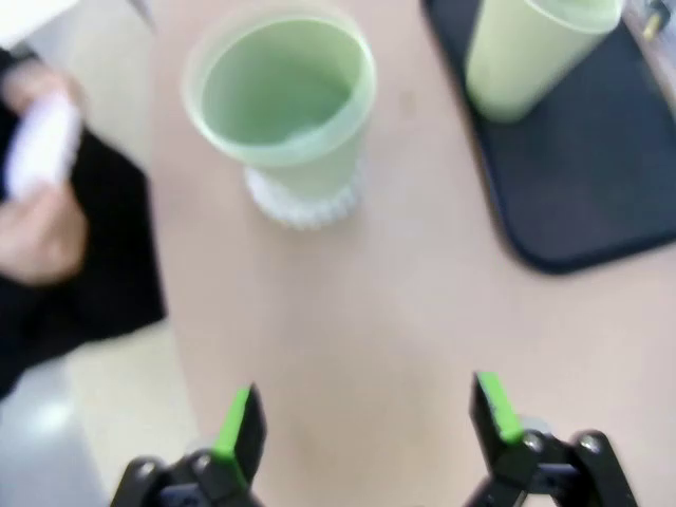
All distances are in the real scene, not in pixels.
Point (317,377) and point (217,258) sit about 131 mm from each other.
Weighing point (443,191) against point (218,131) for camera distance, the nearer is point (218,131).
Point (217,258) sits 318 mm from the camera.
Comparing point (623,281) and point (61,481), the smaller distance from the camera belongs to point (623,281).
